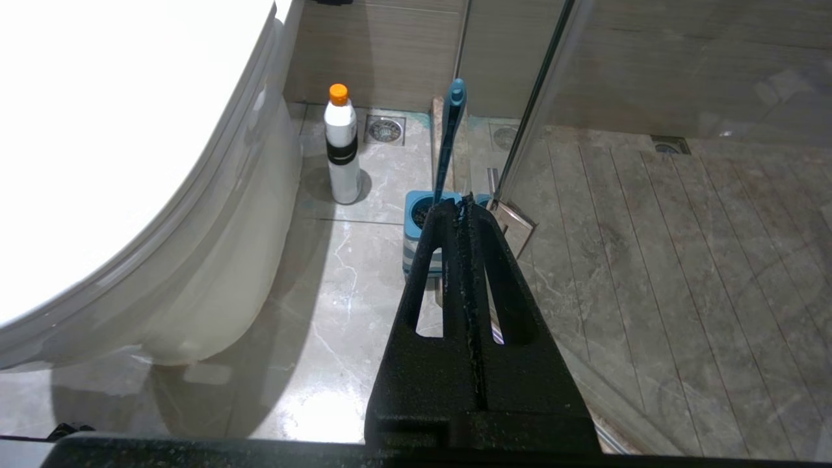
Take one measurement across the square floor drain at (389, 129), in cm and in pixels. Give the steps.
True span ~ 9.5 cm
Edges: (365, 128), (404, 131)
Span in pixels = sqrt((404 - 365)**2 + (131 - 128)**2) = 39 px
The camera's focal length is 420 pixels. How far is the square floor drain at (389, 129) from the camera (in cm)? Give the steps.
Depth = focal length * true span / span in pixels = 420 * 9.5 / 39 = 102.3 cm
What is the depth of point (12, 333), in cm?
30.2
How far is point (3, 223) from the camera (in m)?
0.336
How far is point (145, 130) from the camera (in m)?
0.394
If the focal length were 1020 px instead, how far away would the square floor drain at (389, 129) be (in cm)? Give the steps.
Depth = focal length * true span / span in pixels = 1020 * 9.5 / 39 = 248.5 cm
